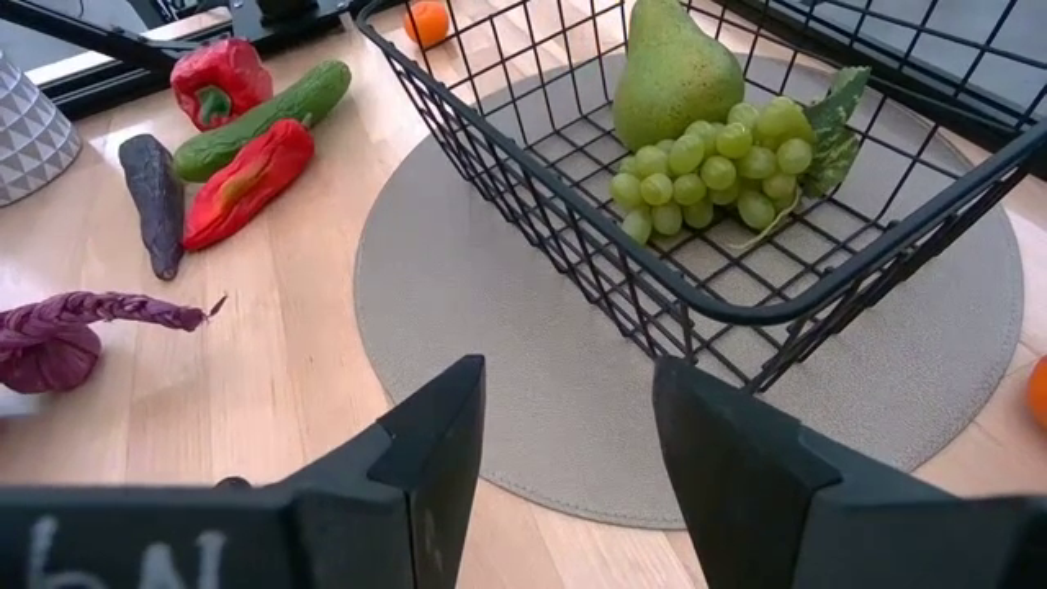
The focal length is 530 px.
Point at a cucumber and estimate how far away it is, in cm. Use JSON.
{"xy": [306, 100], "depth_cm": 43.0}
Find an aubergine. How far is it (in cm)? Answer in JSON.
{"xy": [148, 162], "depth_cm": 40.2}
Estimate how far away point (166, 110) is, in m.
0.53
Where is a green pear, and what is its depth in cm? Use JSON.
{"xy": [681, 84], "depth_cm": 28.2}
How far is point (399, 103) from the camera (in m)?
0.46
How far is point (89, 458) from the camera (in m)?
0.27
